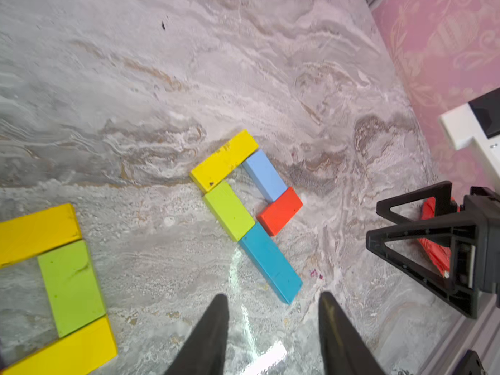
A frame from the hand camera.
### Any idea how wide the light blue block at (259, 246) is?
32 millimetres.

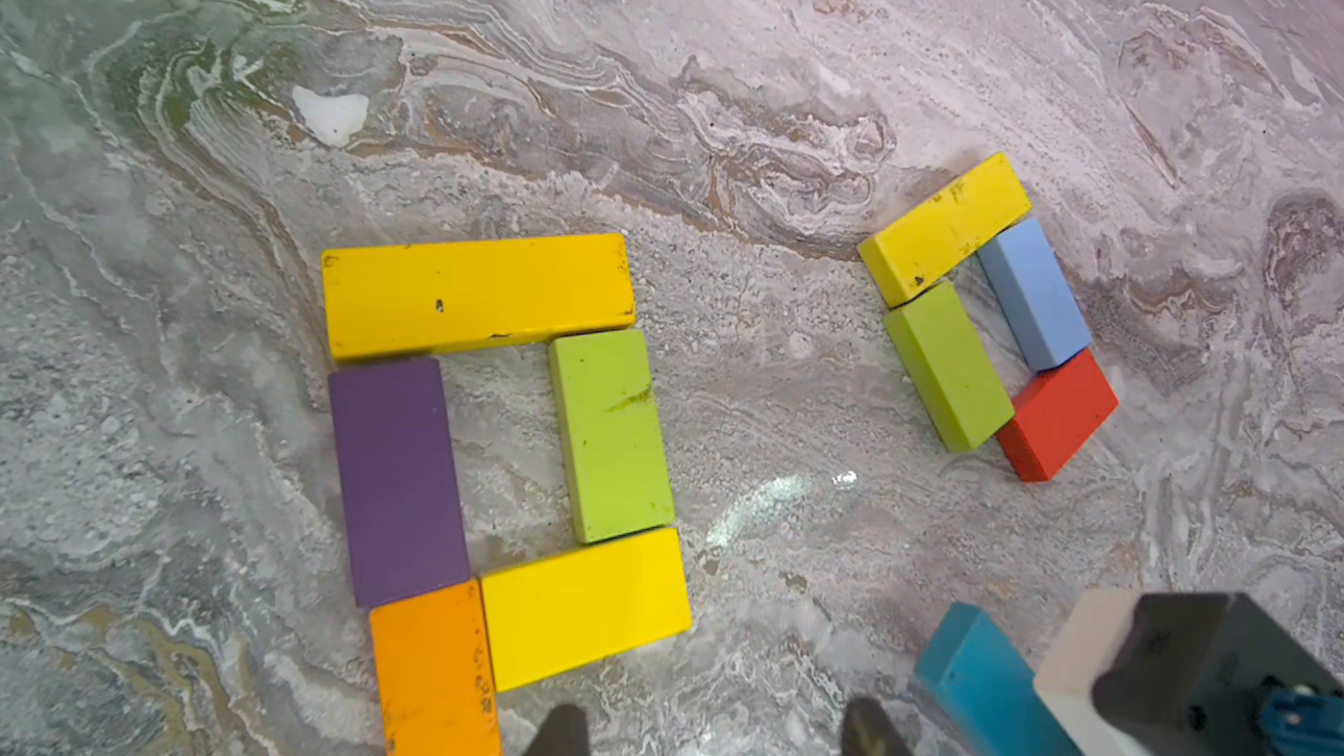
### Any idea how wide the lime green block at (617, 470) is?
30 millimetres.

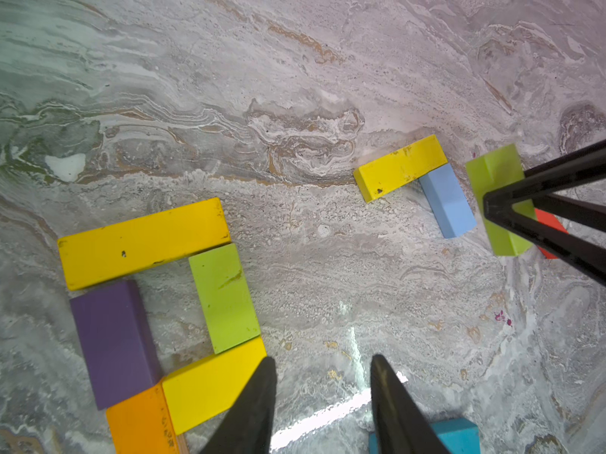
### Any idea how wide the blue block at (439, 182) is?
33 millimetres.

